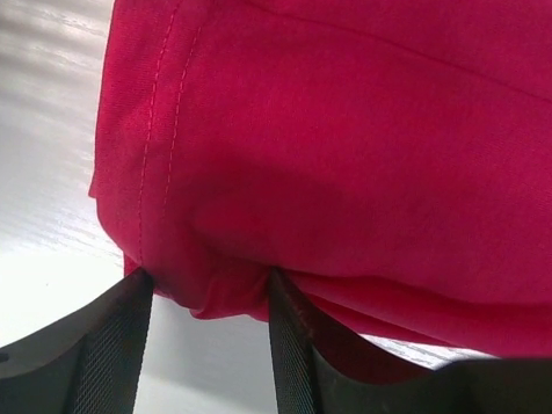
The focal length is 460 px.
[request] Sideways, where's the wrinkled cloth at (x=360, y=117) compared to the fingertips in mm?
[reply] 44mm to the right
[request] How far in front of the tool tip does the wrinkled cloth at (x=360, y=117) sit along the tool axis, ignoring sideways offset in mm?
[reply] about 23mm
